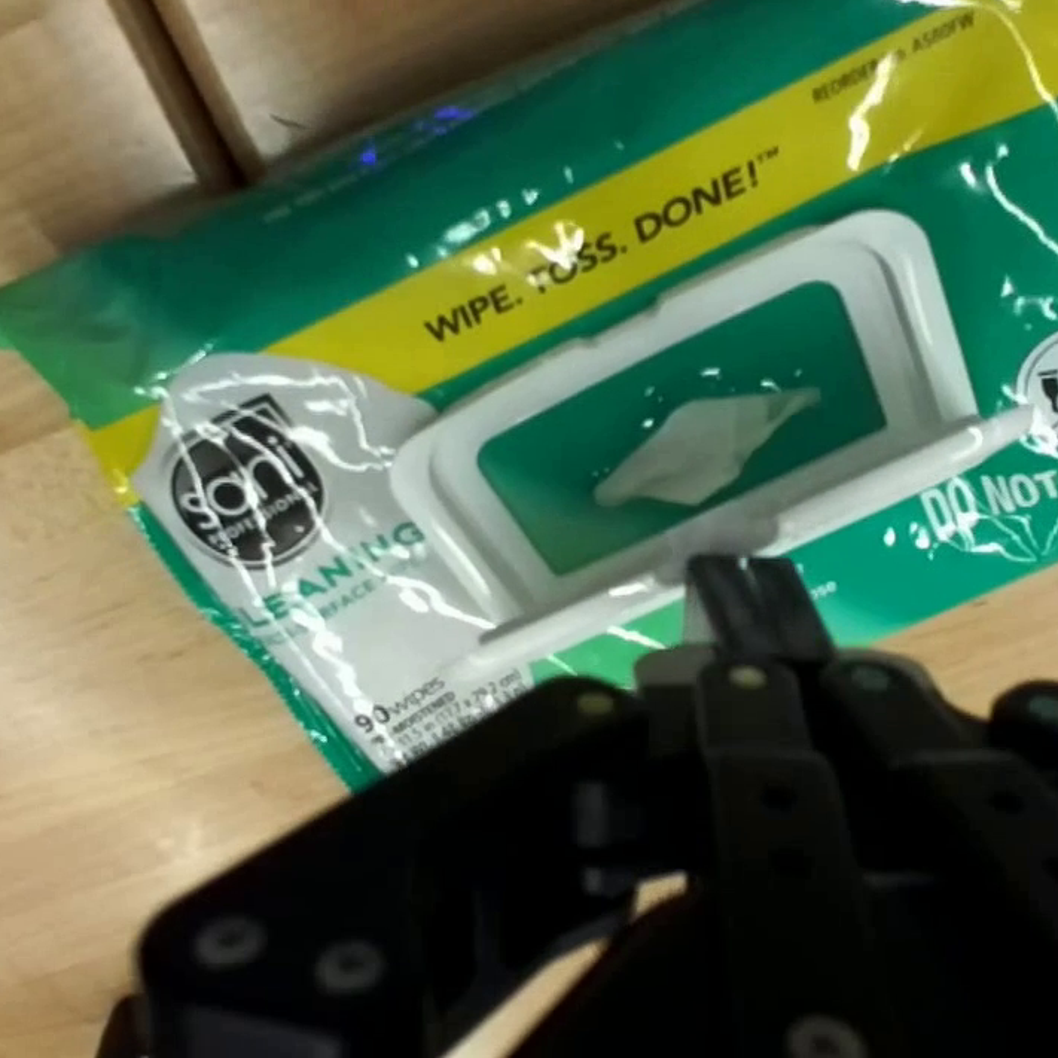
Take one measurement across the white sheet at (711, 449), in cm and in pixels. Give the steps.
Actual size ~ 1.9 cm
Edges: (673, 409), (738, 477)
Apparent size = sqrt((738 - 673)**2 + (477 - 409)**2) = 94 px
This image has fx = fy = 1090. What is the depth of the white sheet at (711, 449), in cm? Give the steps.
Distance = focal length * actual size / apparent size = 1090 * 1.9 / 94 = 22.0 cm
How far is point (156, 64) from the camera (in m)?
0.221
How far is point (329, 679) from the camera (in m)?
0.247
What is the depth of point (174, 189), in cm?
23.1
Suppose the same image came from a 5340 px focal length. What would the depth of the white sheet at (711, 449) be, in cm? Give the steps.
Distance = focal length * actual size / apparent size = 5340 * 1.9 / 94 = 107.9 cm
